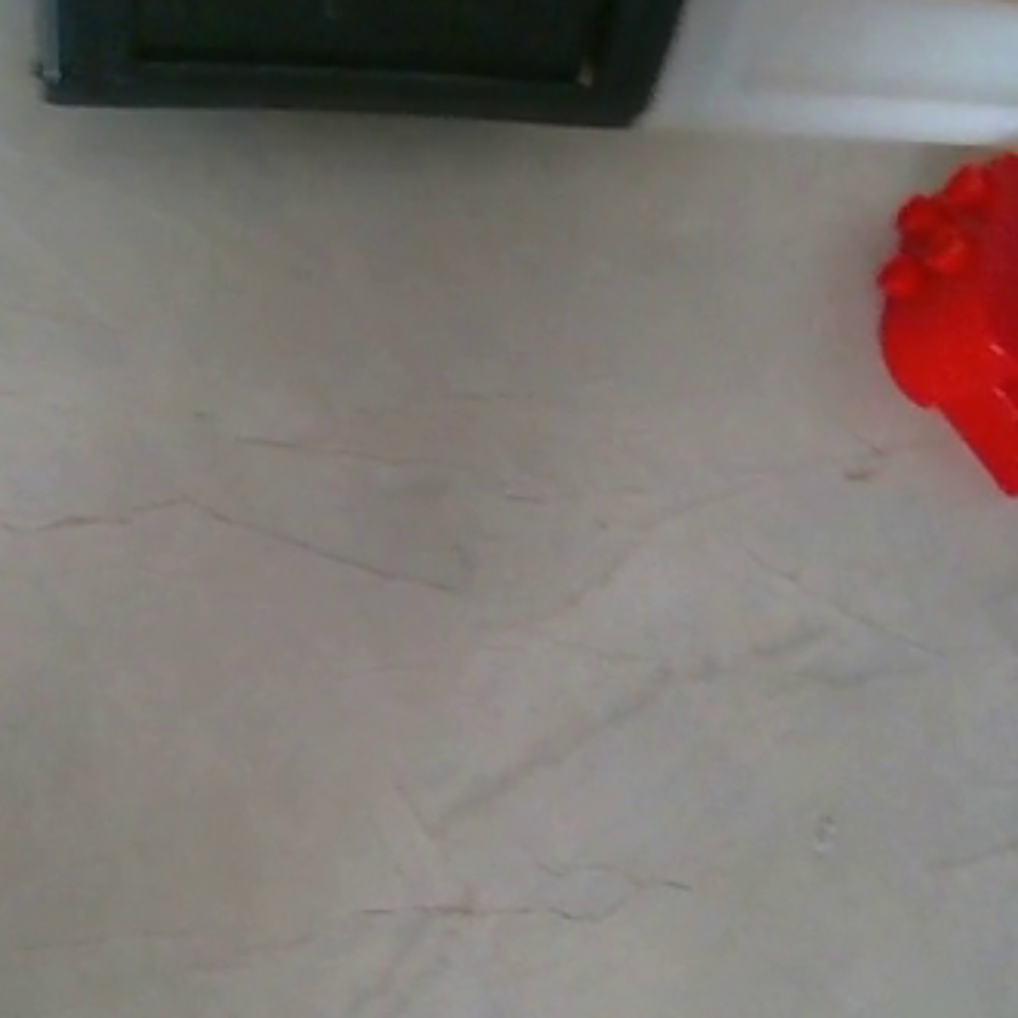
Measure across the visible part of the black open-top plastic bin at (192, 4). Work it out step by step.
Physical size ≈ 12.1 cm
Edge pixels: (44, 12), (677, 12)
Size in pixels = 677 - 44 = 633 px
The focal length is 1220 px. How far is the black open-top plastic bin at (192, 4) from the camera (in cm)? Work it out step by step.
Distance from the camera = focal length * physical size / size in pixels = 1220 * 12.1 / 633 = 23.3 cm
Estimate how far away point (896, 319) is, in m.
0.285
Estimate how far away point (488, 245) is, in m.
0.265
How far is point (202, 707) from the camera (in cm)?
24.2
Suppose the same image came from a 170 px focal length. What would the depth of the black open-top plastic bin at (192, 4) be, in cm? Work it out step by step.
Distance from the camera = focal length * physical size / size in pixels = 170 * 12.1 / 633 = 3.2 cm
